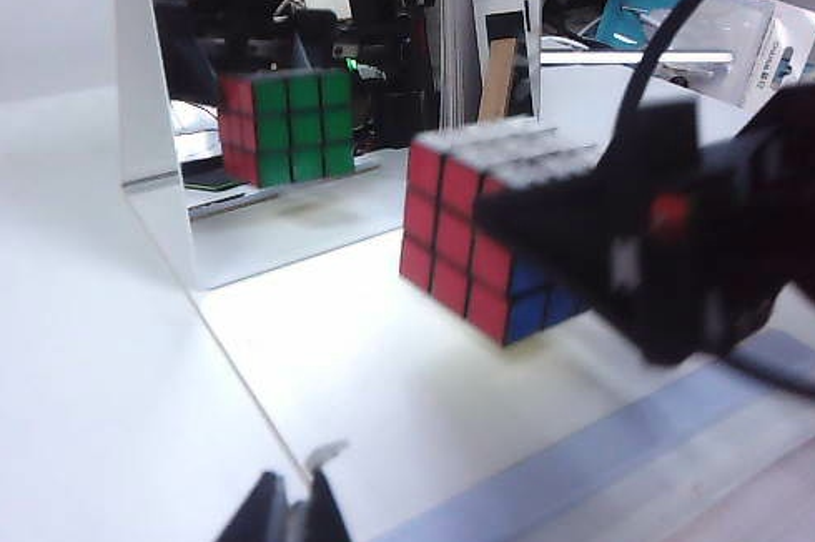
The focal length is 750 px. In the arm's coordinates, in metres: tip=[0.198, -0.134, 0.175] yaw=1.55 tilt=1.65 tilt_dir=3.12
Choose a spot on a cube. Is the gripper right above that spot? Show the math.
Cube: pixel (466, 233)
Going straight down, the gripper lands: below the picture
Offset right in the picture ≈ 0.041 m
Offset up in the picture ≈ 0.159 m
Picture right, in the arm's axes = (cos(yaw), sin(yaw)) = (cos(1.55), sin(1.55)) = (0.021, 1.000)
Picture up, in the arm's axes = (-sin(yaw), cos(yaw)) = (-1.000, 0.021)
Move = offset right × picture right + offset up × picture up = 0.041 × (0.021, 1.000) + 0.159 × (-1.000, 0.021) = (-0.158, 0.044) m
New position = tip + move = (0.198, -0.134) + (-0.158, 0.044) = (0.040, -0.090) m
Distance to move = √((-0.158)² + 0.044²) = 0.164 m
Lined up (within 0.02 m)? 0.164 ≥ 0.02, so no
